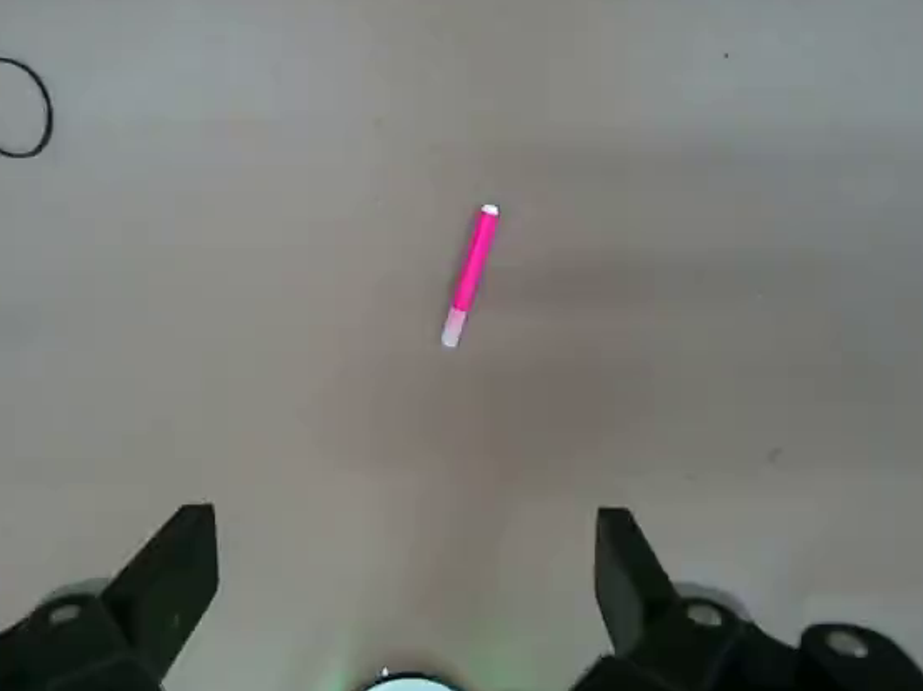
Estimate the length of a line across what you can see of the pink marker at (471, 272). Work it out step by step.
Actual span ≈ 13.4 cm
Edges: (448, 347), (492, 206)
Span in the image = √((492 - 448)² + (347 - 206)²) = 148 px
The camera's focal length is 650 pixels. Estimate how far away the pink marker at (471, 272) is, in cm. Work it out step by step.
Depth = focal length × actual span / span in the image = 650 × 13.4 / 148 = 58.9 cm
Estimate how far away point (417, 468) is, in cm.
63.4
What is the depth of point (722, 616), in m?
0.094
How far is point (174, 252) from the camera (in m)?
0.559
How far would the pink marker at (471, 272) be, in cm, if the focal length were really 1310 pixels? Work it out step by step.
Depth = focal length × actual span / span in the image = 1310 × 13.4 / 148 = 118.6 cm
